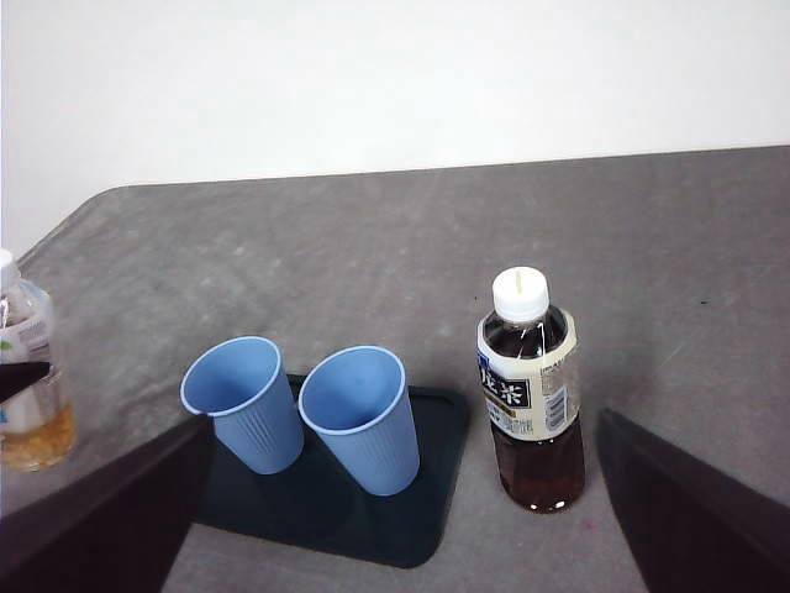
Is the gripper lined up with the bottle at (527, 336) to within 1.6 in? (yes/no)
No
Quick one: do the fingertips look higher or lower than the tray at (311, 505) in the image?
The fingertips are higher in the image.
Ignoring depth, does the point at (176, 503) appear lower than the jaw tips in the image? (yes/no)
Yes.
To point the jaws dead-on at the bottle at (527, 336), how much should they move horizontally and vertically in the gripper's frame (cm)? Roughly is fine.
To center the bottle at (527, 336) on the tool axis, the gripper moves 7 cm right and 7 cm down.
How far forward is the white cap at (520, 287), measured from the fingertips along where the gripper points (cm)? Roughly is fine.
19 cm ahead.
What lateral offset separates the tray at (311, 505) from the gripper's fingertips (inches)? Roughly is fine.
3 in left, approximately.
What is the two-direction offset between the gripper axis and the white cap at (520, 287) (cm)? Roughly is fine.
The gripper should go 6 cm right and 4 cm down.
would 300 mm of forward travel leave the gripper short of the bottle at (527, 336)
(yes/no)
No
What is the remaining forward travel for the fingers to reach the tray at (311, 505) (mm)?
268 mm forward.
